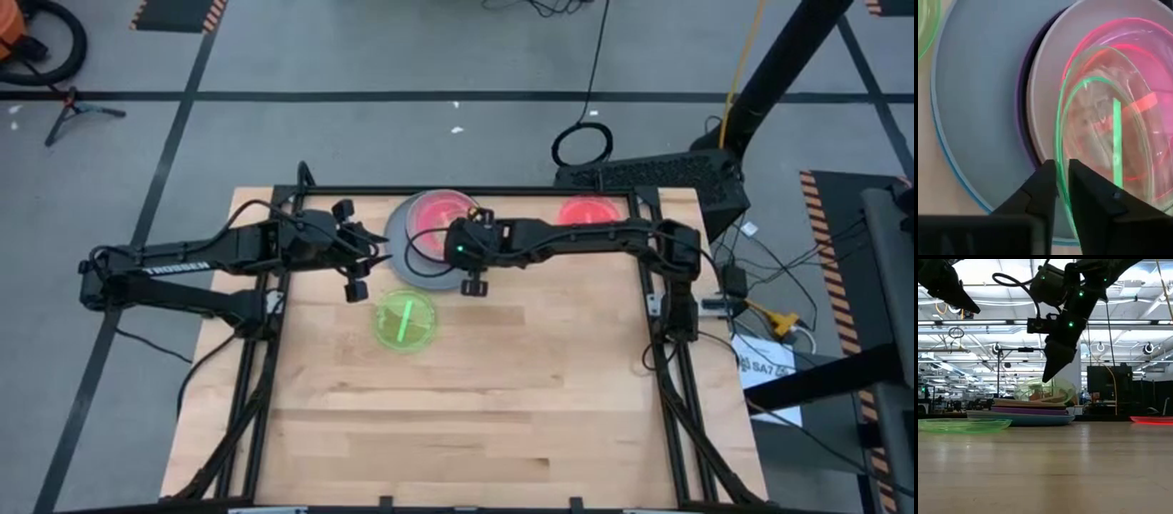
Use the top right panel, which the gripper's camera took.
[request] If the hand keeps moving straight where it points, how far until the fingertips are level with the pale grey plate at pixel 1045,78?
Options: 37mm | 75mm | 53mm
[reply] 75mm
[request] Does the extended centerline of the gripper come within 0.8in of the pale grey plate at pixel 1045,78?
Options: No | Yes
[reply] No
